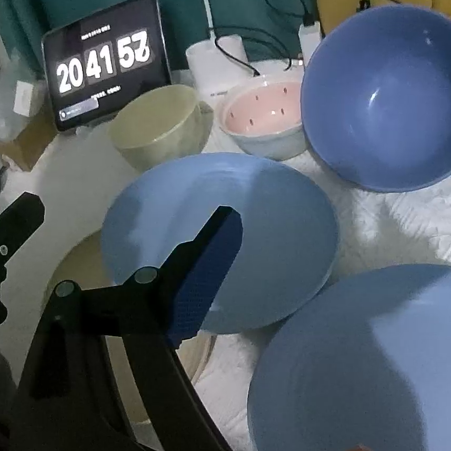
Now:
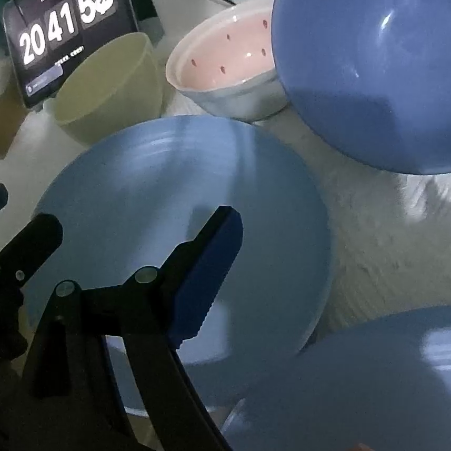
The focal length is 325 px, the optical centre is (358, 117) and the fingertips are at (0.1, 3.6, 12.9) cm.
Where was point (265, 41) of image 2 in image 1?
[287, 104]
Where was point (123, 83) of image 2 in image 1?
[180, 124]
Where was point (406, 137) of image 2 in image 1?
[385, 171]
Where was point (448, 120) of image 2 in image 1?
[413, 162]
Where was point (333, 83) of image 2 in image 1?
[339, 135]
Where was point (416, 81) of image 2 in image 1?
[393, 135]
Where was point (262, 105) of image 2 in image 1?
[287, 149]
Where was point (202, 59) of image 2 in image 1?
[237, 112]
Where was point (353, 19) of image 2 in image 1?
[352, 93]
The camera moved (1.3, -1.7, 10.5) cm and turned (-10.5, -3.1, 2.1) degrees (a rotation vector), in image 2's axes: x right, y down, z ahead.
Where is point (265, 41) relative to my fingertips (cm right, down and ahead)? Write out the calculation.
Same point in image 1: (287, 104)
Lens distortion: small
With the camera's turn undone = (287, 104) rotated by (10.5, 3.1, -2.1) degrees = (302, 46)
Disparity in x = 302 - 265 = 37 px
Pixels from centre = 302 - 358 = -56 px
Depth = (focal length * move right - pixels from centre * move ahead) / disparity = (325 * 1.3 - (-56) * 10.5) / 37 = (422.5 - (-588)) / 37 = 1010.5 / 37 = 27.3 cm
Right of the camera ≈ -8.2 cm
Down from the camera ≈ -6.7 cm
From the fingertips = (right, down, depth) - fingertips = (-8.2, -6.7, 27.3) - (0.1, 3.6, 12.9) = (-8.3, -10.3, 14.4) cm
Would the fingertips close on that exact spot? no
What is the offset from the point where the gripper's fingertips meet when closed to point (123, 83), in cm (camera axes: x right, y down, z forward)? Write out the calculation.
Same point in image 1: (180, 124)
Lens distortion: too large to triangulate
Estimated depth ≈ 19.8 cm
Right of the camera ≈ -17.8 cm
Down from the camera ≈ -2.6 cm
From the fingertips = (right, down, depth) - fingertips = (-17.8, -2.6, 19.8) - (0.1, 3.6, 12.9) = (-17.9, -6.2, 6.9) cm
Would the fingertips close on that exact spot? no
